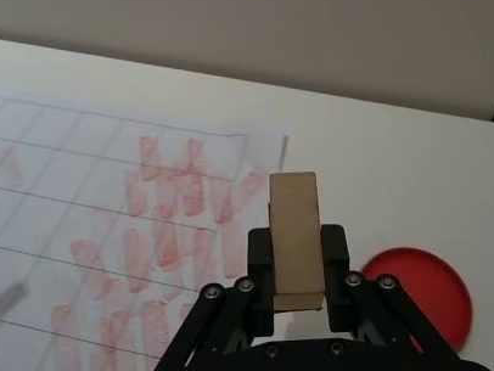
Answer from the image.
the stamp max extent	4.7 cm
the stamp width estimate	1.7 cm
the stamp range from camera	16.3 cm
